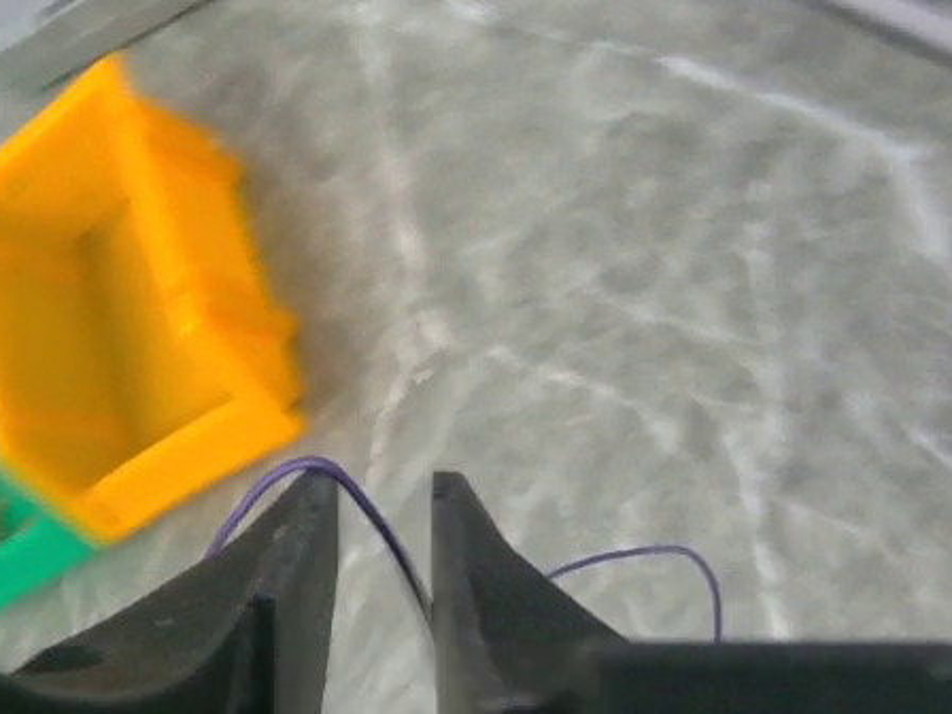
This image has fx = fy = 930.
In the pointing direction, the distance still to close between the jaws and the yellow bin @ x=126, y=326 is nine inches.
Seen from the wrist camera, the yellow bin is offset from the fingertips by six inches left.
